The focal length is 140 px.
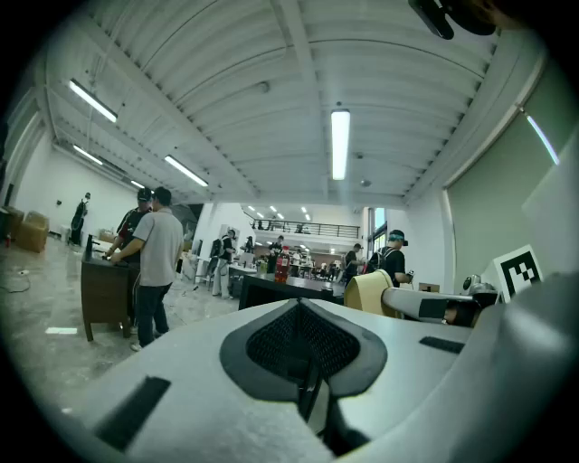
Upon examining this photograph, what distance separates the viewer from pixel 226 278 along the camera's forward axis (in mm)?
2867

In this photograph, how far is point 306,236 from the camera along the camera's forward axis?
441.4 centimetres

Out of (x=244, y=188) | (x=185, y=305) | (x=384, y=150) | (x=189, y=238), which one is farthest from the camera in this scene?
(x=189, y=238)

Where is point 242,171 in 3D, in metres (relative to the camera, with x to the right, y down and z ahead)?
(-1.118, -1.299, 2.753)

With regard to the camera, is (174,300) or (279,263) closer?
(279,263)

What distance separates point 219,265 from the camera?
9.173 feet

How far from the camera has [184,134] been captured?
1544 mm

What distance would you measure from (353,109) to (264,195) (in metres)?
2.799

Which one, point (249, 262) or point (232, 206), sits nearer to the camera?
point (249, 262)

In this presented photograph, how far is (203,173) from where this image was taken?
286.0 centimetres

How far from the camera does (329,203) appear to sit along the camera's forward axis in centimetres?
306.4

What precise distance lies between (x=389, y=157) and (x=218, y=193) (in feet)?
14.731

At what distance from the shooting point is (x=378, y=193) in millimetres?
2795

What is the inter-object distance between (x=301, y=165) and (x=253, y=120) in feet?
3.766

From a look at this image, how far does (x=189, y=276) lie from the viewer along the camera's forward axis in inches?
136.87

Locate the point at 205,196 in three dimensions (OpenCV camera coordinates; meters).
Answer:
(-2.755, -1.073, 3.828)

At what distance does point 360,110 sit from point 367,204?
205.8cm
